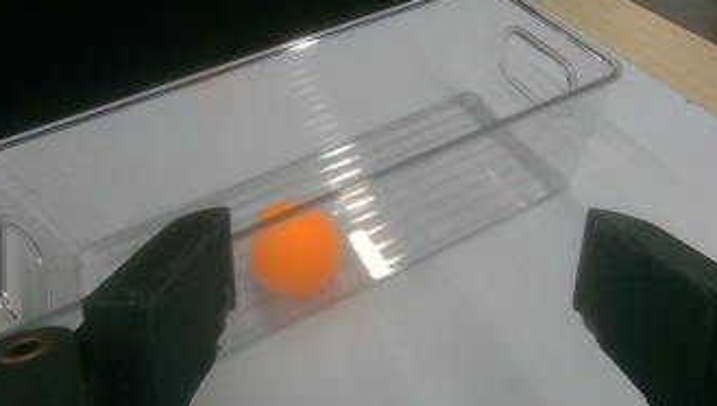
From where the picture was taken, the ball near column 295, row 247 is about 7.0 in away.
Measured from the camera, the farther of pixel column 426, row 177 and the bin near column 120, row 147 is the bin near column 120, row 147.
For pixel column 64, row 103 versus pixel column 373, row 99, the deeper object is pixel column 64, row 103.
The distance separating the bin near column 120, row 147 and the ball near column 295, row 247 is roughly 4.1 in.
Between pixel column 508, row 136 and pixel column 240, row 199, the more distant from the lens is pixel column 240, row 199.
